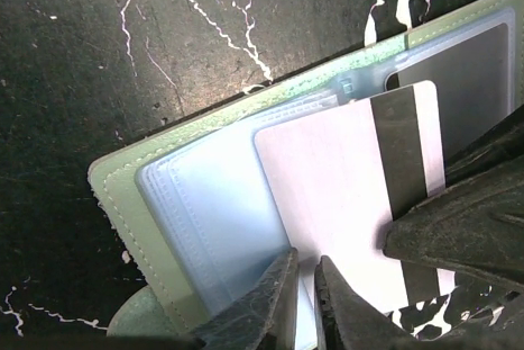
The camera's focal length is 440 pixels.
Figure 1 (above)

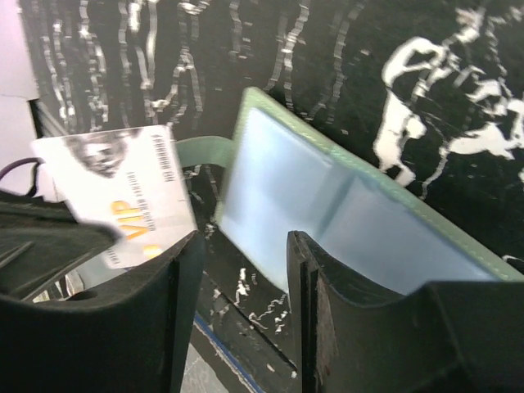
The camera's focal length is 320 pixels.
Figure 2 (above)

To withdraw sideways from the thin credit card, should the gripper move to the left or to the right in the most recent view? right
